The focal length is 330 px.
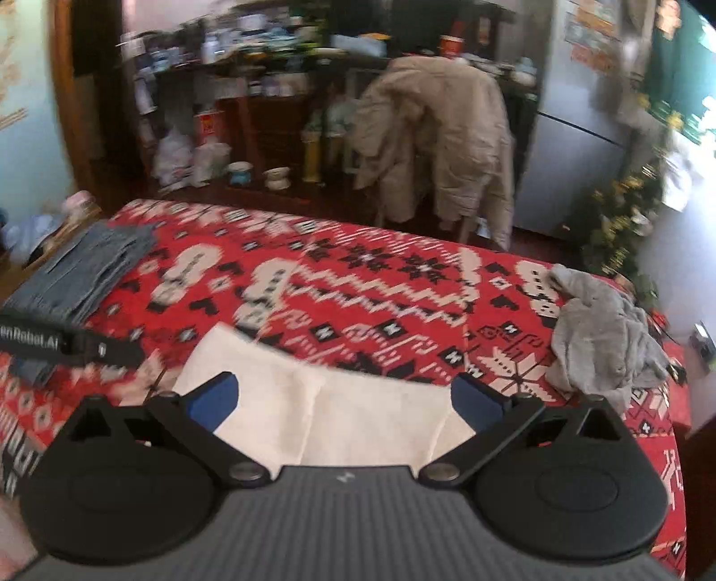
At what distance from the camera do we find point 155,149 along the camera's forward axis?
1.745 metres

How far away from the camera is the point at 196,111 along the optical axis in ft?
6.265

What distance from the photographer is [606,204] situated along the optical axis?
3.480 feet

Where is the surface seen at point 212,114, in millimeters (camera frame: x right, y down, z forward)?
(-792, -1085, 1668)

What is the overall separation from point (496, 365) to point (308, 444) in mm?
215

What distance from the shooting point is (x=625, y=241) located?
1007 mm

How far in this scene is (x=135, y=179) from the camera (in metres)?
1.863

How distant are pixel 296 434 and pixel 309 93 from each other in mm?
1711

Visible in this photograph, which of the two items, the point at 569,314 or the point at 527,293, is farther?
the point at 527,293

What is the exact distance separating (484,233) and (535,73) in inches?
31.79

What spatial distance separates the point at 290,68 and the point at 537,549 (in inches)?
71.87

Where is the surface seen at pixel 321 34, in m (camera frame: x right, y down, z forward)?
(-0.111, -1.275, 1.252)

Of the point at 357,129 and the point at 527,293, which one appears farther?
the point at 357,129

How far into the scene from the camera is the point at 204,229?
0.500m

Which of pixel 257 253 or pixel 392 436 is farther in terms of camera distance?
pixel 257 253

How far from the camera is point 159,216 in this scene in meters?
0.531

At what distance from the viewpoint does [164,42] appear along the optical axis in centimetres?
145.1

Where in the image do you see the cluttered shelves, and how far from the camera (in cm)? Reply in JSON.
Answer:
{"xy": [251, 81], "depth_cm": 148.8}

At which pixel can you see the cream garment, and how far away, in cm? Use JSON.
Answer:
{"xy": [358, 416], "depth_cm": 27.0}
